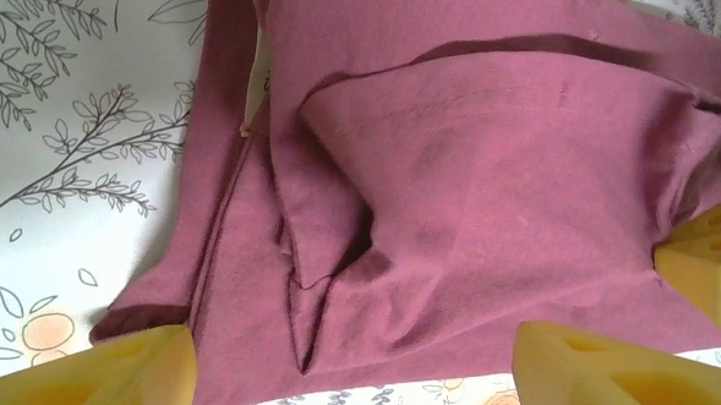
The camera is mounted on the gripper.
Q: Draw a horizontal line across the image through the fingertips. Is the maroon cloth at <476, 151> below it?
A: No.
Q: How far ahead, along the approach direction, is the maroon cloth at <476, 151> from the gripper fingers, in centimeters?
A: 9.3 centimeters more.
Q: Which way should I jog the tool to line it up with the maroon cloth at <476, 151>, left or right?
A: That's right.
